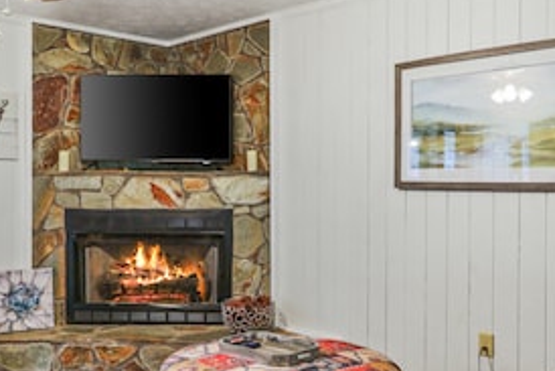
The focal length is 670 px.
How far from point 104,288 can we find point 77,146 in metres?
1.01

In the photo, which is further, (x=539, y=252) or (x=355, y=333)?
(x=355, y=333)

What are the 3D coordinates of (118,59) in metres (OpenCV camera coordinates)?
(-1.16, -0.91, 4.90)

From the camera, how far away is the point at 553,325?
10.3ft

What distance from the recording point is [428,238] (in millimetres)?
3610

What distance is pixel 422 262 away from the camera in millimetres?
3634

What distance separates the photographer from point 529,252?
10.6 ft

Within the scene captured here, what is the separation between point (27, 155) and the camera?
176 inches

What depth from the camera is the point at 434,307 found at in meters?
3.57

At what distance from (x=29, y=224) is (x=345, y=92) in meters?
2.28

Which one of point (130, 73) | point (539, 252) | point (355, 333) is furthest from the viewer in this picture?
point (130, 73)

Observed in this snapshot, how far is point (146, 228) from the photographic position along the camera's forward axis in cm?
447

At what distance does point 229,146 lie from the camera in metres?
4.61

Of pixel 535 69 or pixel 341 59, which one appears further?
pixel 341 59

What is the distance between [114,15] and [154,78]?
482 millimetres

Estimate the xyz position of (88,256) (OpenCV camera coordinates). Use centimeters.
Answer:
(-131, 49, 455)

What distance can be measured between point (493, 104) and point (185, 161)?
212 centimetres

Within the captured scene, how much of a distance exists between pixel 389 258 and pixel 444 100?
912 millimetres

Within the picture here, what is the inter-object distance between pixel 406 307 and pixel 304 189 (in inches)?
39.5

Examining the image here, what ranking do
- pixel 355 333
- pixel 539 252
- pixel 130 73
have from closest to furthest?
pixel 539 252 → pixel 355 333 → pixel 130 73

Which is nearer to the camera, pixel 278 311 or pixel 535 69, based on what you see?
pixel 535 69

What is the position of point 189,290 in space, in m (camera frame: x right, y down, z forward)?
(-0.61, 0.73, 4.56)

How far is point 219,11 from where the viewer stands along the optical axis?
14.1 feet
